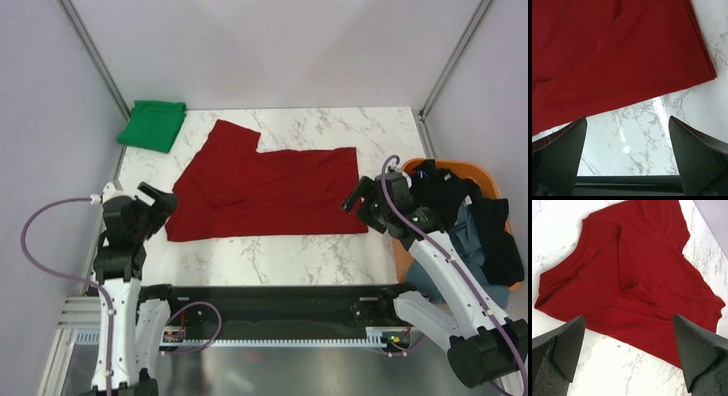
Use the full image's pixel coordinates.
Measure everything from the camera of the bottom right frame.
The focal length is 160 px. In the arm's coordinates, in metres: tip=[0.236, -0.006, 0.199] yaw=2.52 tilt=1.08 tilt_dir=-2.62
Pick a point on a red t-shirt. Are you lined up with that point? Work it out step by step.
Red t-shirt: pixel (632, 277)
Going straight down, the gripper lands at: (568, 312)
Offset right in the image: about 0.150 m
Offset up in the image: about 0.081 m
Image right, in the arm's axes = (cos(yaw), sin(yaw)) = (cos(2.52), sin(2.52)) = (-0.813, 0.582)
Image up, in the arm's axes = (-sin(yaw), cos(yaw)) = (-0.582, -0.813)
Move = offset right * image right + offset up * image up = 0.150 * (-0.813, 0.582) + 0.081 * (-0.582, -0.813) = (-0.169, 0.021) m
Goal = tip + move = (0.236, -0.006) + (-0.169, 0.021) = (0.067, 0.015) m
Distance to move = sqrt((-0.169)^2 + 0.021^2) = 0.170 m
Lined up (within 0.02 m)? 0.170 >= 0.02, so no
